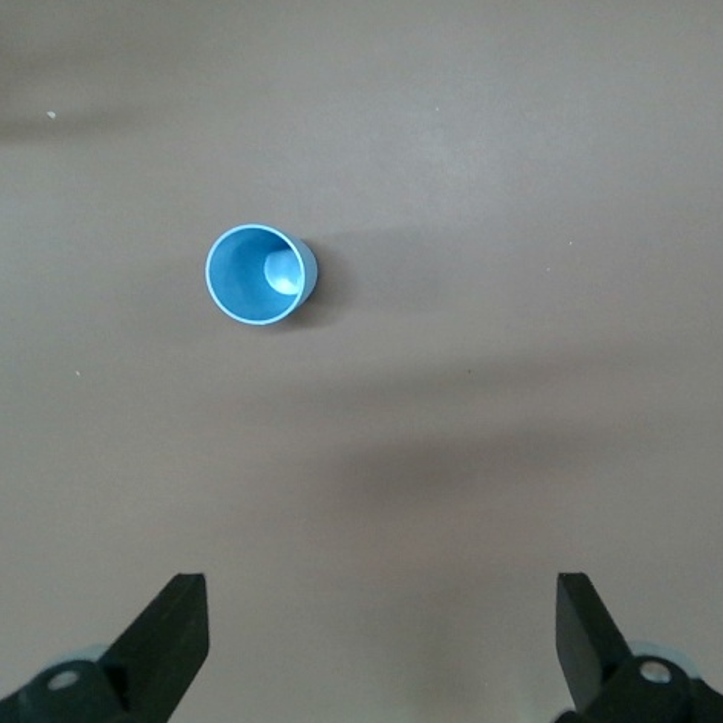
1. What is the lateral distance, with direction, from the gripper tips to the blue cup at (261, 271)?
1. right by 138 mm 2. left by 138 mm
2
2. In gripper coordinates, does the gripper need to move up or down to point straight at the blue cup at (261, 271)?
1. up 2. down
1
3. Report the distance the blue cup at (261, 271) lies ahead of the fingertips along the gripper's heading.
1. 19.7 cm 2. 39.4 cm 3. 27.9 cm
2
